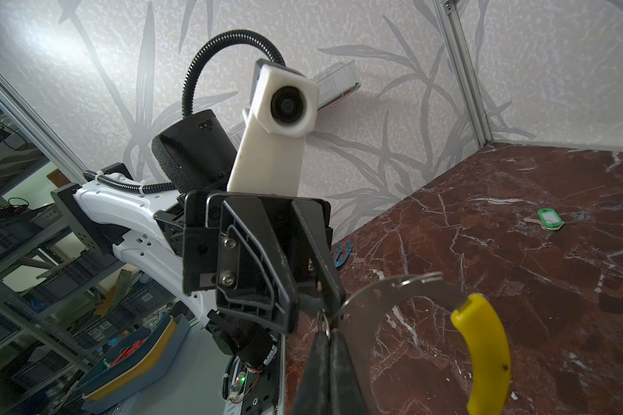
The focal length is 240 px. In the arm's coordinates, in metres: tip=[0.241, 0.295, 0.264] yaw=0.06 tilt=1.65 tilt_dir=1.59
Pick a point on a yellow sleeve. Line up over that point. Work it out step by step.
Yellow sleeve: at (485, 344)
Going straight down, the gripper lands at: (323, 342)
Offset right in the image ≈ 0.058 m
Offset up in the image ≈ 0.005 m
Image right, in the arm's axes = (cos(yaw), sin(yaw)) = (cos(0.06), sin(0.06)) = (0.998, 0.060)
Image up, in the arm's axes = (-sin(yaw), cos(yaw)) = (-0.060, 0.998)
Move = offset right × image right + offset up × image up = 0.058 × (0.998, 0.060) + 0.005 × (-0.060, 0.998) = (0.058, 0.008) m
Goal = tip + move = (0.241, 0.295) + (0.058, 0.008) = (0.299, 0.303) m
Distance to move = √(0.058² + 0.008²) = 0.059 m
Lined up to begin with (within 0.02 m)? 0.059 ≥ 0.02, so no
